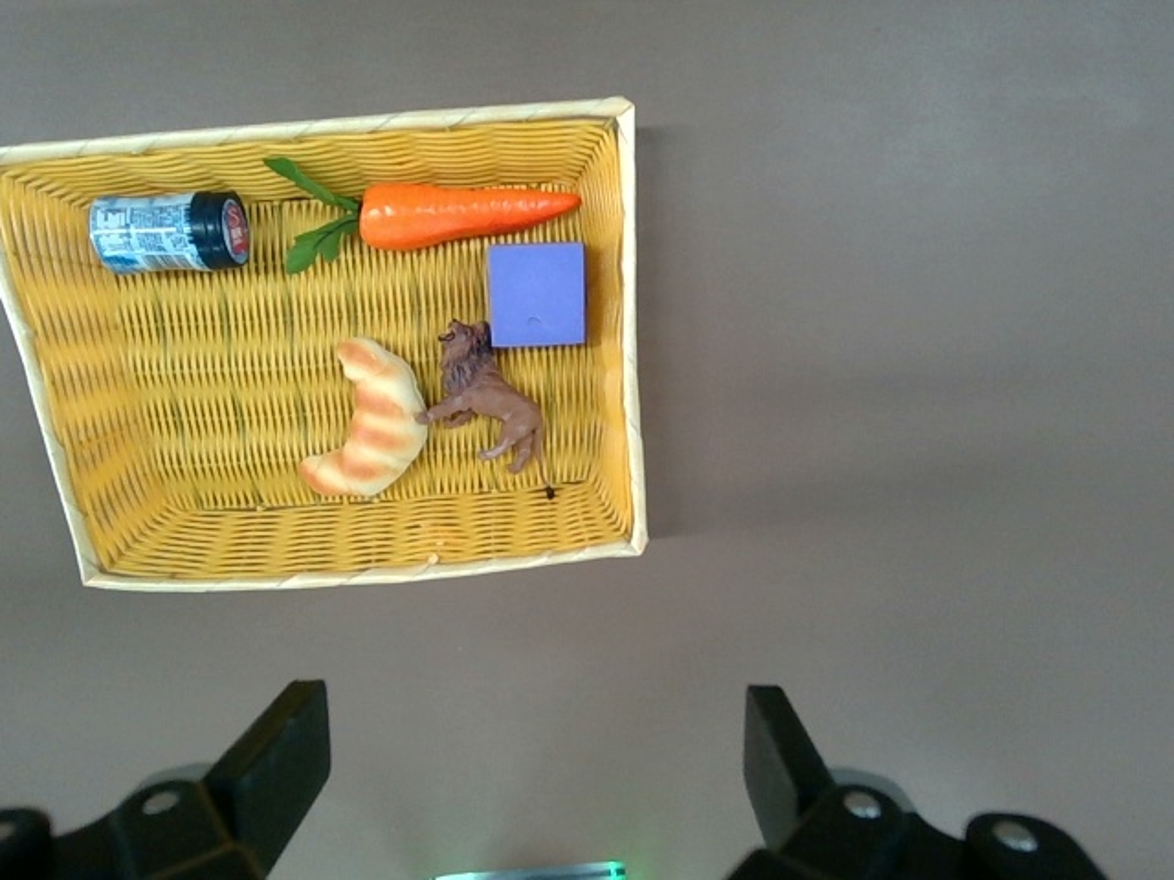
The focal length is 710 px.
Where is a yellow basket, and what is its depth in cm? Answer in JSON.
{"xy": [186, 389], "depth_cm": 50.6}
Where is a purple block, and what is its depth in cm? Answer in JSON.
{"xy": [536, 279], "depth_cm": 44.1}
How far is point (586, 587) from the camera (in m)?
0.566
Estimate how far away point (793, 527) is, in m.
0.560
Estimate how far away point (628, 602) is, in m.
0.571
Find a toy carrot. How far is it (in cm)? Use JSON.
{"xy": [397, 215], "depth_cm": 45.0}
